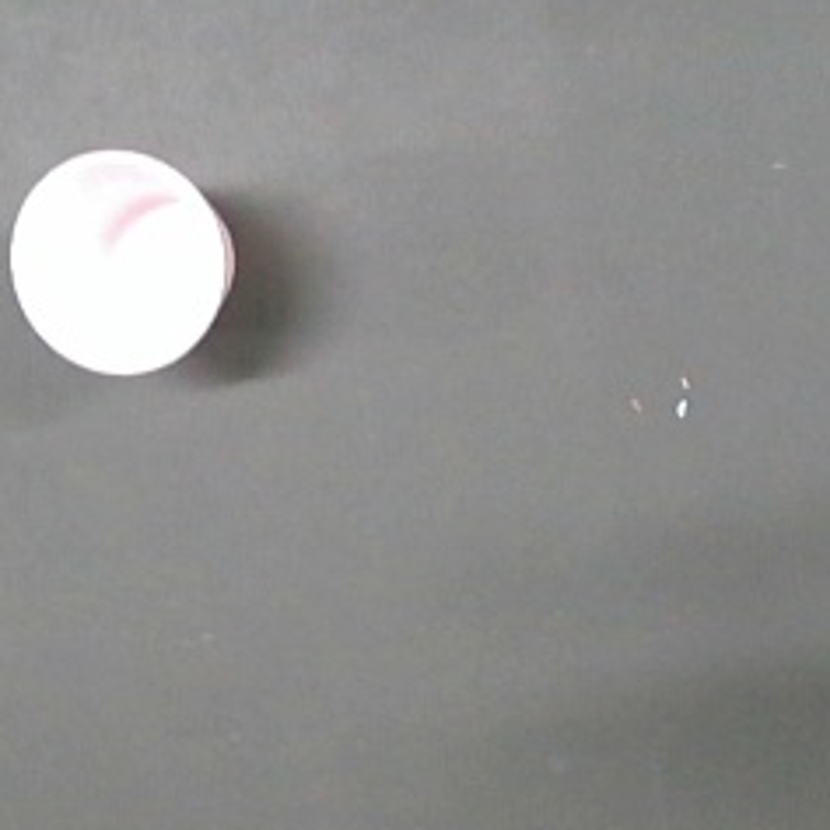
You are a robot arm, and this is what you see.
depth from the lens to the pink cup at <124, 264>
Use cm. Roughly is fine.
49 centimeters

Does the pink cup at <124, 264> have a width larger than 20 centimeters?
no

